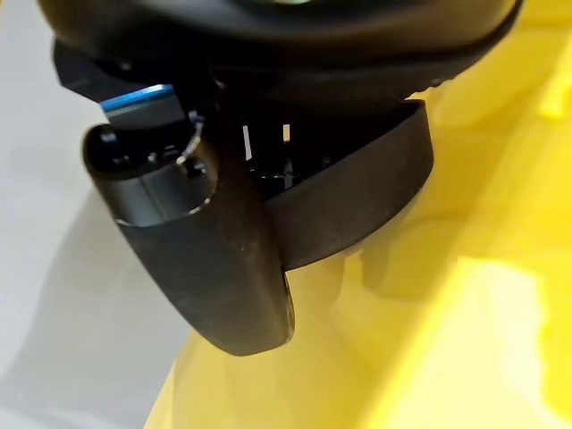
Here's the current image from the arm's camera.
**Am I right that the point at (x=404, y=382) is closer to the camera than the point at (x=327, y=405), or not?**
Yes.

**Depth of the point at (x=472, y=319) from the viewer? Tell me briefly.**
From where the picture was taken, the point at (x=472, y=319) is about 9.9 centimeters away.

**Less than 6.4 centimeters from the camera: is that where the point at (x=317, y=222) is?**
No.

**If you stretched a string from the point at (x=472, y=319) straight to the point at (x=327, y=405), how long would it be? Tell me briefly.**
From the point at (x=472, y=319) to the point at (x=327, y=405) it is 8.6 centimeters.

